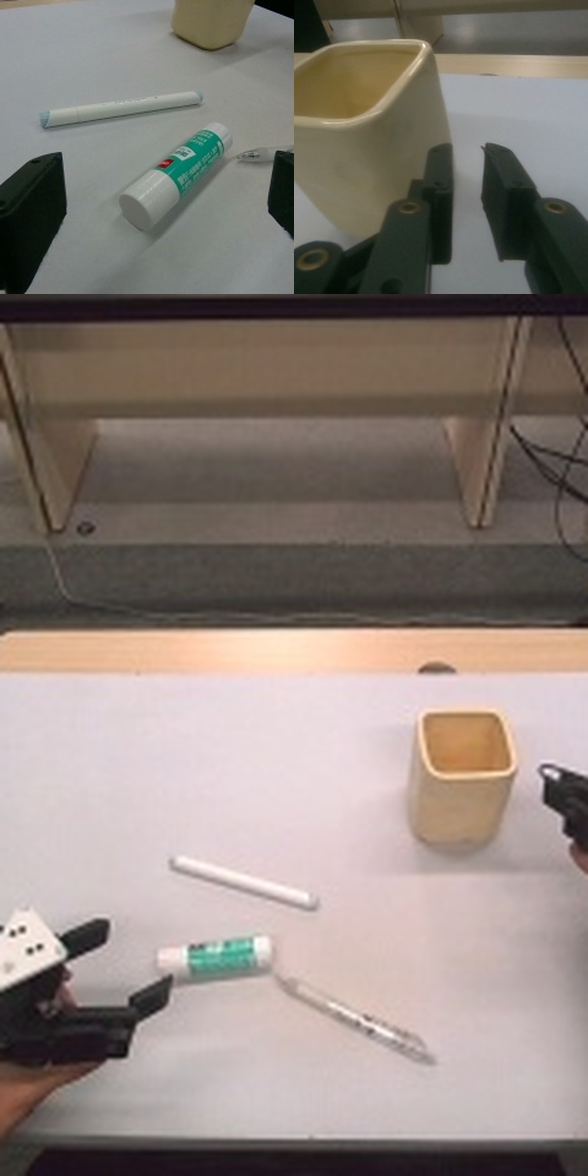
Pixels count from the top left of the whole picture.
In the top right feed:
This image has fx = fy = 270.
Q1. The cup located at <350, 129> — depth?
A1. 10.8 centimeters

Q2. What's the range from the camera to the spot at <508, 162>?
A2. 8.9 centimeters

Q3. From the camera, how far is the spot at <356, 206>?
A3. 15.3 centimeters

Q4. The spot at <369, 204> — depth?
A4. 14.3 centimeters

